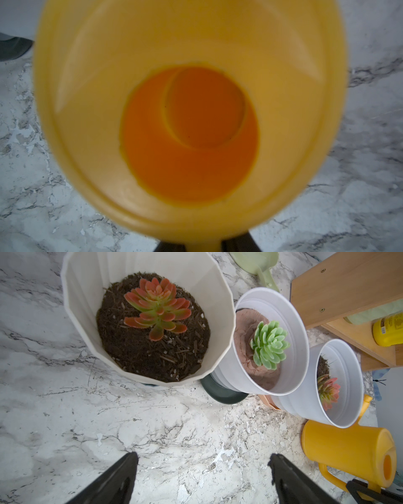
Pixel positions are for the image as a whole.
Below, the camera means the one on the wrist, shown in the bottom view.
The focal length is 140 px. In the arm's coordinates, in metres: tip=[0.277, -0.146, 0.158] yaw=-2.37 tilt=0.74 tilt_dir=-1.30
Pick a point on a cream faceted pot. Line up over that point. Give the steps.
Cream faceted pot: at (217, 295)
Where the gripper would land: (166, 428)
Error right in the image ≈ 0.031 m
Error up in the image ≈ 0.148 m
Image right, in the arm's axes = (cos(yaw), sin(yaw)) = (cos(-2.37), sin(-2.37)) = (-0.717, -0.697)
Image up, in the arm's axes = (-sin(yaw), cos(yaw)) = (0.697, -0.717)
Move = error right × image right + error up × image up = 0.031 × (-0.717, -0.697) + 0.148 × (0.697, -0.717) = (0.081, -0.128) m
Goal = tip + move = (0.277, -0.146) + (0.081, -0.128) = (0.358, -0.274) m
Distance to move = √(0.081² + (-0.128)²) = 0.151 m
Lined up before the move (within 0.02 m)? 0.151 ≥ 0.02, so no
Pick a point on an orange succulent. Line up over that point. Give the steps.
Orange succulent: at (157, 308)
Where the gripper would land: (166, 428)
Error right in the image ≈ -0.033 m
Error up in the image ≈ 0.121 m
Image right, in the arm's axes = (cos(yaw), sin(yaw)) = (cos(-2.37), sin(-2.37)) = (-0.717, -0.697)
Image up, in the arm's axes = (-sin(yaw), cos(yaw)) = (0.697, -0.717)
Move = error right × image right + error up × image up = -0.033 × (-0.717, -0.697) + 0.121 × (0.697, -0.717) = (0.108, -0.064) m
Goal = tip + move = (0.277, -0.146) + (0.108, -0.064) = (0.385, -0.210) m
Distance to move = √(0.108² + (-0.064)²) = 0.126 m
Lined up before the move (within 0.02 m)? 0.126 ≥ 0.02, so no
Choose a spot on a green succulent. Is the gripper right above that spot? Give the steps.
Green succulent: at (269, 344)
Where the gripper would land: (166, 428)
Error right in the image ≈ 0.105 m
Error up in the image ≈ 0.107 m
Image right, in the arm's axes = (cos(yaw), sin(yaw)) = (cos(-2.37), sin(-2.37)) = (-0.717, -0.697)
Image up, in the arm's axes = (-sin(yaw), cos(yaw)) = (0.697, -0.717)
Move = error right × image right + error up × image up = 0.105 × (-0.717, -0.697) + 0.107 × (0.697, -0.717) = (-0.001, -0.150) m
Goal = tip + move = (0.277, -0.146) + (-0.001, -0.150) = (0.276, -0.296) m
Distance to move = √((-0.001)² + (-0.150)²) = 0.150 m
Lined up (within 0.02 m)? 0.150 ≥ 0.02, so no
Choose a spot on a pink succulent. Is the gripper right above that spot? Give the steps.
Pink succulent: at (328, 391)
Where the gripper would land: (166, 428)
Error right in the image ≈ 0.240 m
Error up in the image ≈ 0.055 m
Image right, in the arm's axes = (cos(yaw), sin(yaw)) = (cos(-2.37), sin(-2.37)) = (-0.717, -0.697)
Image up, in the arm's axes = (-sin(yaw), cos(yaw)) = (0.697, -0.717)
Move = error right × image right + error up × image up = 0.240 × (-0.717, -0.697) + 0.055 × (0.697, -0.717) = (-0.134, -0.207) m
Goal = tip + move = (0.277, -0.146) + (-0.134, -0.207) = (0.143, -0.353) m
Distance to move = √((-0.134)² + (-0.207)²) = 0.247 m
Lined up (within 0.02 m)? 0.247 ≥ 0.02, so no
